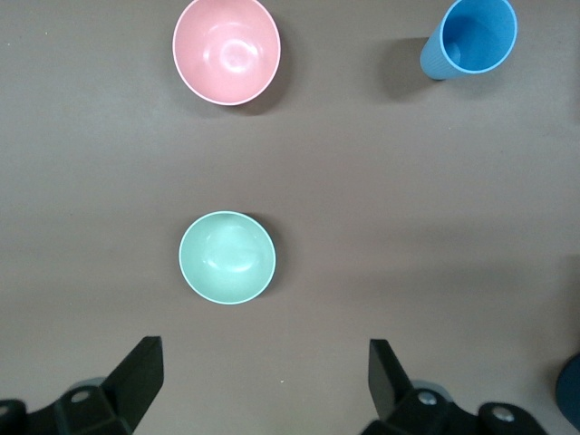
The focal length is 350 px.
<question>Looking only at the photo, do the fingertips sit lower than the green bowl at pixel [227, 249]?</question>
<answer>yes</answer>
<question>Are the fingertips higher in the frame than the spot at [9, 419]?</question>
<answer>yes</answer>
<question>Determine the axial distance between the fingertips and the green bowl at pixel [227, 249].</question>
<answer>373 mm</answer>
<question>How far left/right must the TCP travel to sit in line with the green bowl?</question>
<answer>85 mm left</answer>
